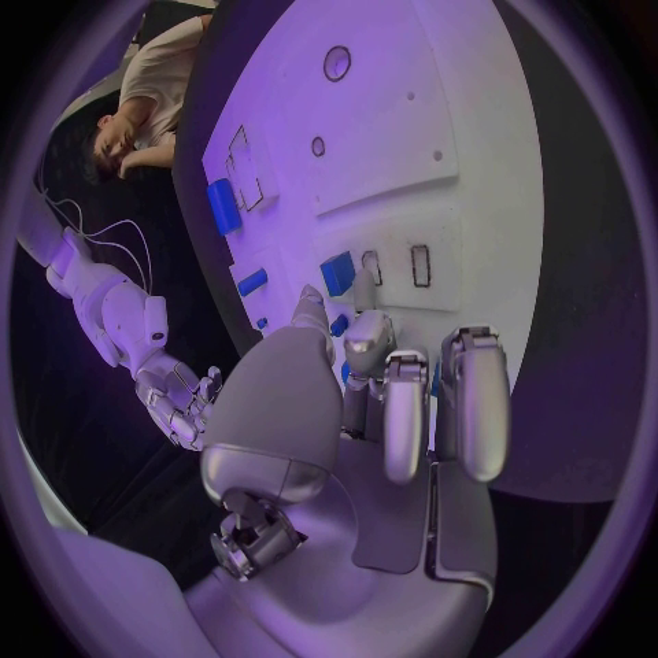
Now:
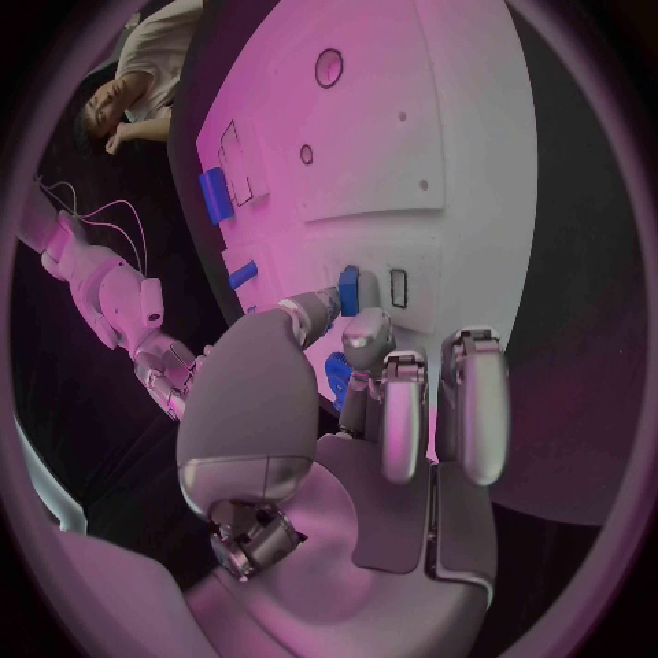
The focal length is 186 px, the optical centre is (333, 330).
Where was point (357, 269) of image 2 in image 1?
[374, 254]
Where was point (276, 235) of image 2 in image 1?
[286, 237]
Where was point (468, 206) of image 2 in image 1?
[480, 172]
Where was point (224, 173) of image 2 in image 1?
[231, 183]
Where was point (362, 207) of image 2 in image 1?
[378, 188]
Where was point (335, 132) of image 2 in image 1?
[346, 120]
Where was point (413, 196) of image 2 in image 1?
[428, 168]
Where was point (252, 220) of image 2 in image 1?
[261, 225]
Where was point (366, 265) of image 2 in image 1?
[385, 247]
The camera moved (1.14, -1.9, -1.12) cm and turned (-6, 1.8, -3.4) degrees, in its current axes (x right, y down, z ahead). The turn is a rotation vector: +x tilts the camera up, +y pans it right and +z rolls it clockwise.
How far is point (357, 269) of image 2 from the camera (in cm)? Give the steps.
In image 1: (374, 254)
Lens distortion: too large to triangulate
Estimated depth ≈ 13.2 cm
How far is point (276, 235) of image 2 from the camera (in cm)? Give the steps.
In image 1: (286, 237)
Lens distortion: too large to triangulate
Estimated depth ≈ 18.6 cm
